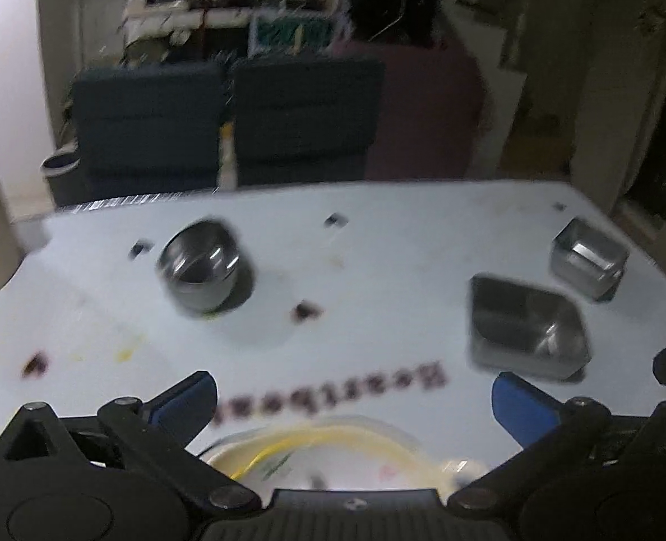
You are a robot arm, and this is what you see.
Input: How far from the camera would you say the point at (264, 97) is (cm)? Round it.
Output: I'd estimate 92 cm.
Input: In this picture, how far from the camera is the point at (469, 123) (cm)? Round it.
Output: Around 217 cm.
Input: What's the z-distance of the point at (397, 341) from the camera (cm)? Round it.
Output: 42 cm or so.
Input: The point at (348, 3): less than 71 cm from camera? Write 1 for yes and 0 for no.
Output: 0
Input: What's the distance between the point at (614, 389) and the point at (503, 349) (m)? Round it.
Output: It's about 0.17 m.
